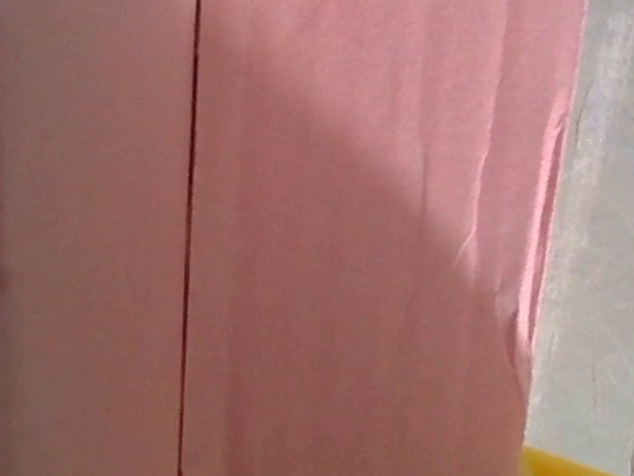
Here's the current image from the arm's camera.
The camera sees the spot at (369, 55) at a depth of 6 cm.
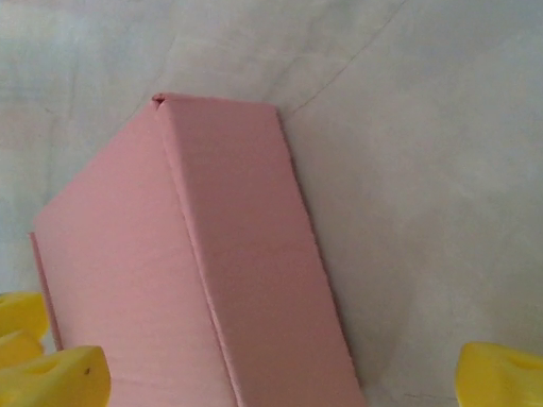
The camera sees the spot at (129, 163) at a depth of 12 cm.
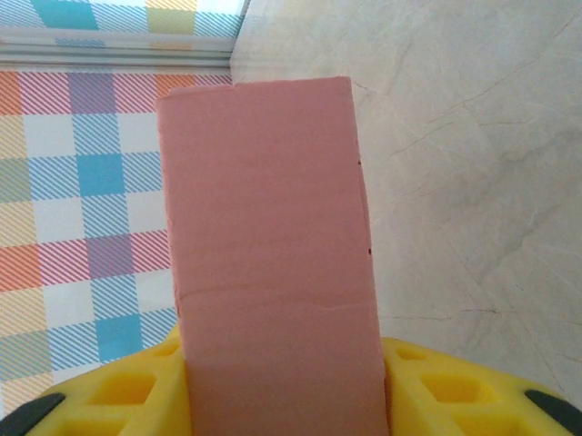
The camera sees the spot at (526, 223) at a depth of 17 cm.
